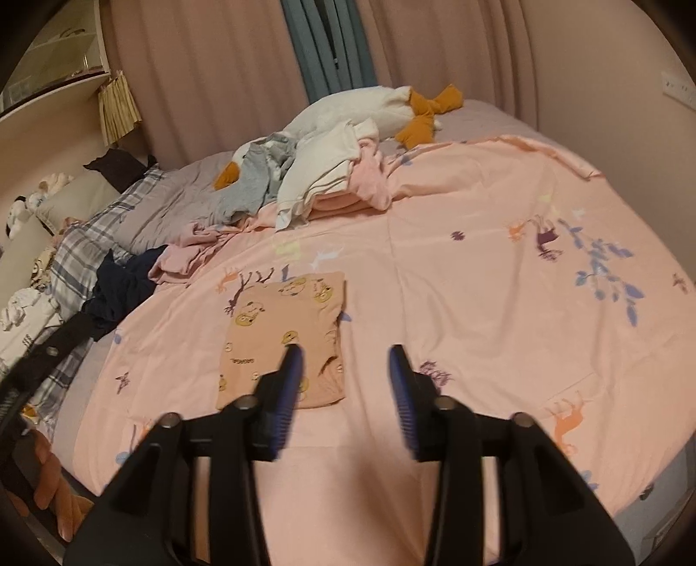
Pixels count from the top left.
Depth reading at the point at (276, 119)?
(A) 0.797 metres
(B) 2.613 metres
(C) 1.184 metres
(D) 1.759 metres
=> C
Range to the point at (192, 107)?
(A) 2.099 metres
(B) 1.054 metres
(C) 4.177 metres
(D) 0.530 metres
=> B
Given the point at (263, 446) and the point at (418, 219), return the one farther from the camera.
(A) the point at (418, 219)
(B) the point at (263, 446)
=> A
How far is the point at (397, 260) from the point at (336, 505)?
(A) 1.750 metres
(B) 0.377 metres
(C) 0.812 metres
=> B
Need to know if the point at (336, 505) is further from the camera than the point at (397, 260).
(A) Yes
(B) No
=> B
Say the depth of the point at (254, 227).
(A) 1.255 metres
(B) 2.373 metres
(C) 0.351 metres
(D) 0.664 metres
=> D
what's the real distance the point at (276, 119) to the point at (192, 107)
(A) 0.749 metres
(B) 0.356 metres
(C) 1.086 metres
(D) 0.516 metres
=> D
